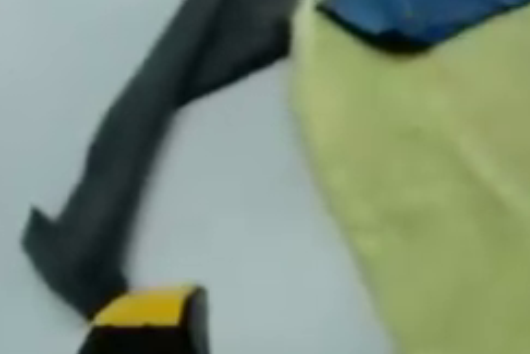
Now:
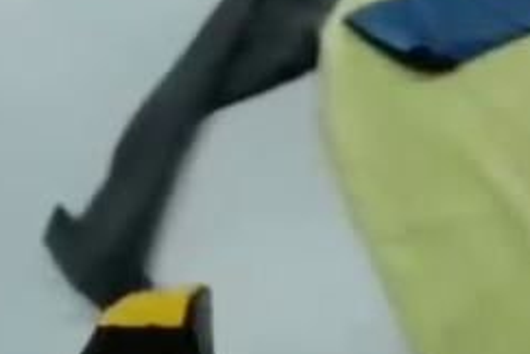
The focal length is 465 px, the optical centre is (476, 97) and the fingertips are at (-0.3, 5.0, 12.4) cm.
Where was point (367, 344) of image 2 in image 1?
[349, 338]
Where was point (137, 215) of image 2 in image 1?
[111, 214]
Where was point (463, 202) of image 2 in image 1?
[440, 187]
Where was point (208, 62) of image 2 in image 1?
[179, 54]
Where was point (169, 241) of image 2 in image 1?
[143, 240]
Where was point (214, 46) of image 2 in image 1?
[185, 38]
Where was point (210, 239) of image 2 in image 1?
[184, 236]
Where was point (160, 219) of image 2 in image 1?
[134, 218]
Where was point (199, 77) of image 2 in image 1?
[170, 70]
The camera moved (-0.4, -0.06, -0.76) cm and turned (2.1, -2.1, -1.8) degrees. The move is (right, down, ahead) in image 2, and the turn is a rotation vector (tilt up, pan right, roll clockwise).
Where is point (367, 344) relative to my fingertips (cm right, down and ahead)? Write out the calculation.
Match in image 1: (349, 338)
Lens distortion: too large to triangulate
Depth ≈ 17.3 cm
Right of the camera ≈ -4.6 cm
Down from the camera ≈ 10.4 cm
From the fingertips = (right, down, depth) - fingertips = (-4.6, 10.4, 17.3) - (-0.3, 5.0, 12.4) = (-4.3, 5.4, 4.9) cm
Between the fingers? no
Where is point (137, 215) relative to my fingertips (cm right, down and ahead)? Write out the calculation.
Match in image 1: (111, 214)
Lens distortion: too large to triangulate
Depth ≈ 19.0 cm
Right of the camera ≈ -17.8 cm
Down from the camera ≈ 6.2 cm
From the fingertips = (right, down, depth) - fingertips = (-17.8, 6.2, 19.0) - (-0.3, 5.0, 12.4) = (-17.5, 1.2, 6.6) cm
Between the fingers? no
